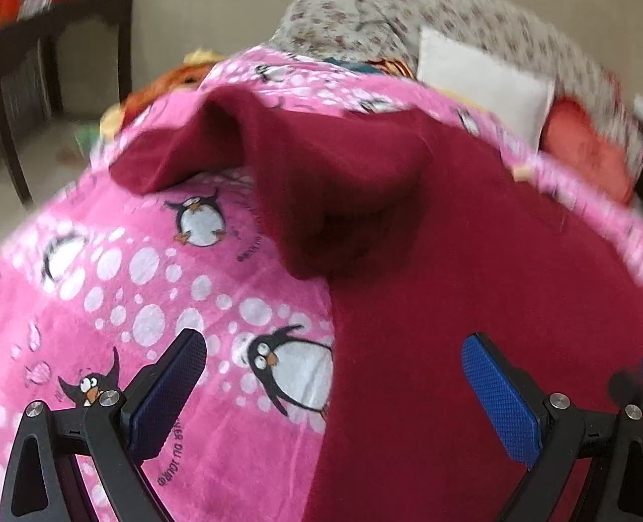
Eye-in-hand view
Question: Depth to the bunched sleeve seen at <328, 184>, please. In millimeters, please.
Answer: about 143mm

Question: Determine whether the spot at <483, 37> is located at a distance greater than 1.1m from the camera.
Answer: nope

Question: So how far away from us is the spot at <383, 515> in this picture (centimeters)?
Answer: about 11.5cm

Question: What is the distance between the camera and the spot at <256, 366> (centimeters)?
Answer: about 15.8cm

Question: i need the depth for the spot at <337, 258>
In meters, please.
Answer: about 0.187m

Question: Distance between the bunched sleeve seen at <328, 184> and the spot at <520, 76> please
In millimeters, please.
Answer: about 839mm

